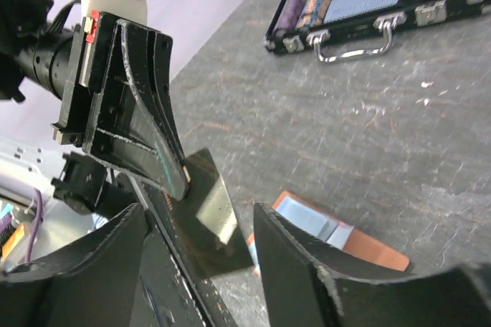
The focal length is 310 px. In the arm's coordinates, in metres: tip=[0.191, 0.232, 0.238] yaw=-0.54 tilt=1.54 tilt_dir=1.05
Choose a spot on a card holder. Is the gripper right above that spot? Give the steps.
Card holder: pixel (313, 24)
Going straight down, the gripper lands at: (341, 307)
Gap right in the picture ≈ 0.076 m (measured parallel to the ground, though from here the point appears left of the landing spot)
Gap up in the picture ≈ 0.383 m
Picture right, in the arm's axes = (cos(yaw), sin(yaw)) = (cos(-0.54), sin(-0.54)) = (0.858, -0.514)
Picture up, in the arm's axes = (-sin(yaw), cos(yaw)) = (0.514, 0.858)
Move = gap right × picture right + gap up × picture up = 0.076 × (0.858, -0.514) + 0.383 × (0.514, 0.858) = (0.262, 0.290) m
Goal = tip + move = (0.191, 0.232) + (0.262, 0.290) = (0.453, 0.522) m
Length of the move = √(0.262² + 0.290²) = 0.391 m
Lined up (within 0.02 m)? 0.391 ≥ 0.02, so no
